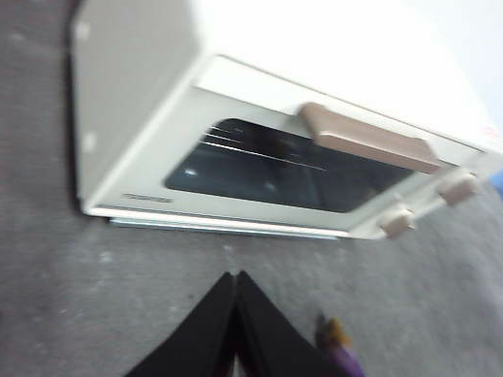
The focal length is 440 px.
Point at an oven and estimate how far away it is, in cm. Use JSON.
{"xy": [209, 41], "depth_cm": 22.1}
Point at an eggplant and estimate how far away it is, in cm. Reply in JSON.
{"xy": [342, 357], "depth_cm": 41.1}
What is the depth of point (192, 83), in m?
0.24
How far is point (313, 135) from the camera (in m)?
0.27
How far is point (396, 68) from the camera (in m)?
0.35
